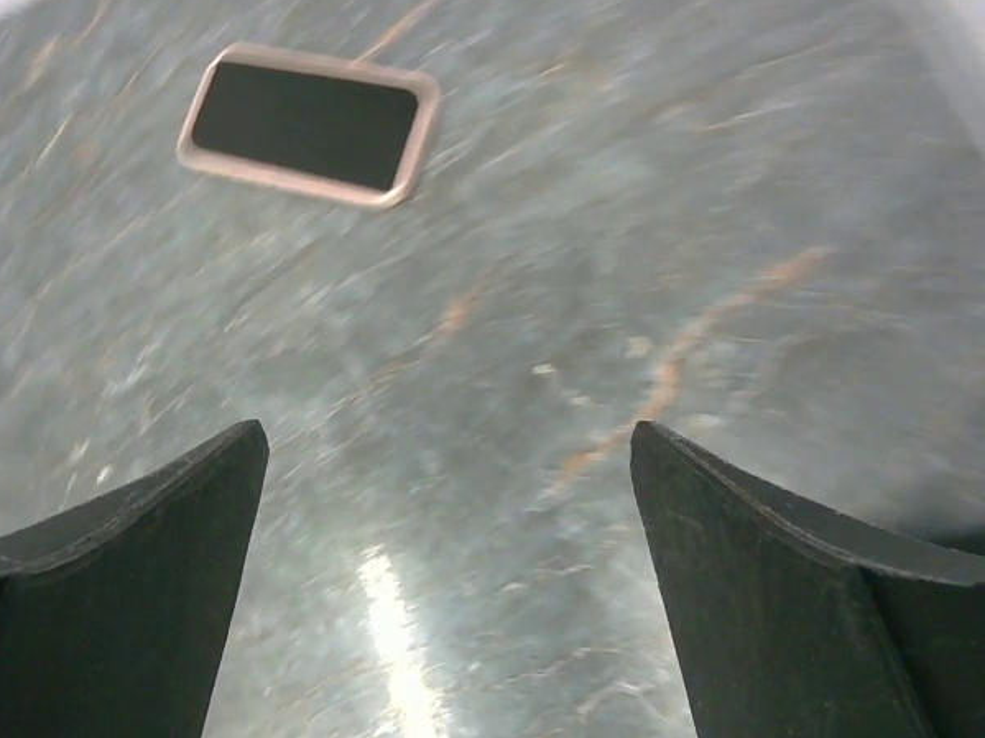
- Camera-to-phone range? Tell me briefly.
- Approximately 37.8 cm.
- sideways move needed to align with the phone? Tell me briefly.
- Probably 9.0 cm left.
